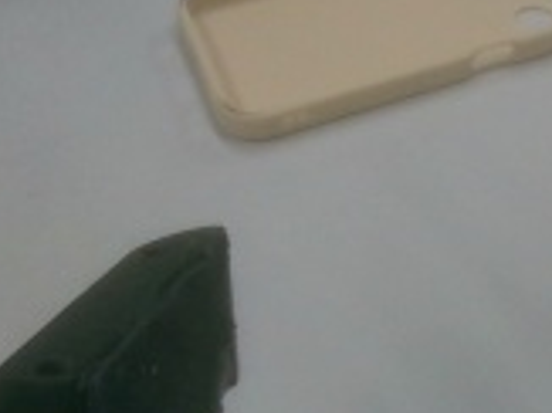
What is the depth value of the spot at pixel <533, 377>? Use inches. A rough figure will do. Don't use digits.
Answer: Seven inches
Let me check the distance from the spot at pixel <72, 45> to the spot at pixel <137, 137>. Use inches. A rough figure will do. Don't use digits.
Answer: Two inches
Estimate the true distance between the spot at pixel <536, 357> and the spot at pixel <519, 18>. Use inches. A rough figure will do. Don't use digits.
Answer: Six inches
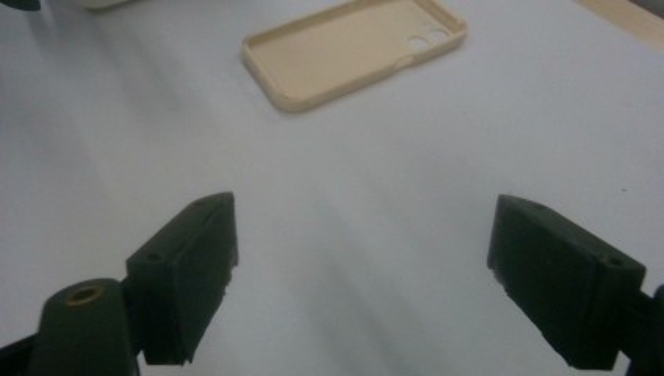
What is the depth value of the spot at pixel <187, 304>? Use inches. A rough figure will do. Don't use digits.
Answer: Three inches
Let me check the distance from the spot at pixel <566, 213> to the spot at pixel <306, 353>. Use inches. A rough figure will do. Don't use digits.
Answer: Seven inches
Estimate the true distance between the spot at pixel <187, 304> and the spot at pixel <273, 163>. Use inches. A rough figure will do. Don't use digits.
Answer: Six inches
